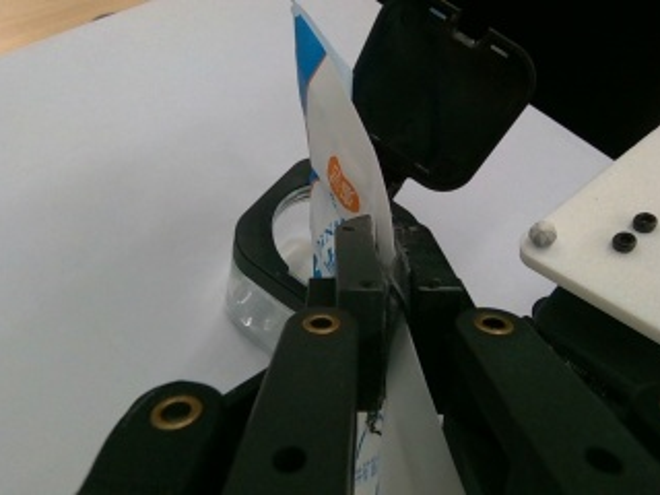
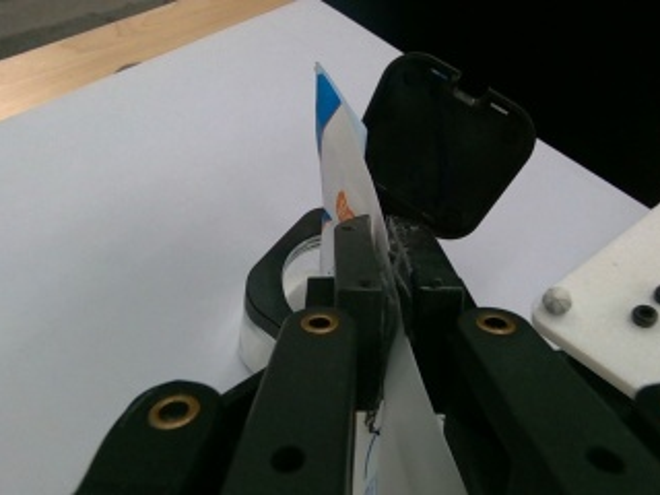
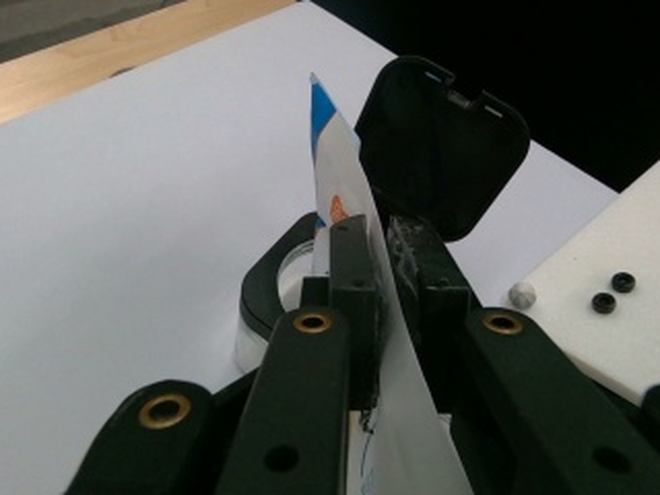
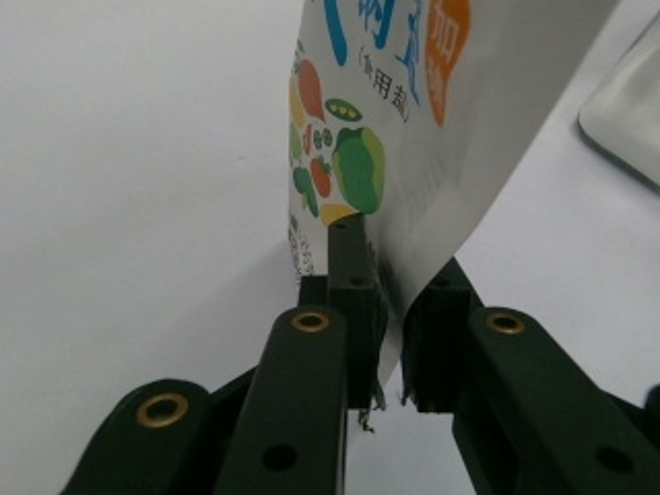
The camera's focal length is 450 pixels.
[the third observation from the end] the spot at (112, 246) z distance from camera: 0.284 meters
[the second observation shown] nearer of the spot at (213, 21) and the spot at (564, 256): the spot at (564, 256)
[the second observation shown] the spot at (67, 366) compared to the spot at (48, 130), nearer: the spot at (67, 366)
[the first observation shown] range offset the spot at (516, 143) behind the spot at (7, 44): 0.065 meters
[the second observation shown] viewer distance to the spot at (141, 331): 0.257 meters
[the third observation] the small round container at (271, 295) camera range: 0.198 meters
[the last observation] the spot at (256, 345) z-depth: 0.146 meters
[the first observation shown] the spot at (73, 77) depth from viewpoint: 0.320 meters
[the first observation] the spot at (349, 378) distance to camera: 0.063 meters
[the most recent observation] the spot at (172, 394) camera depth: 0.061 meters
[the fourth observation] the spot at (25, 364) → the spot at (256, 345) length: 0.067 meters
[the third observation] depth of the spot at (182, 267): 0.288 meters
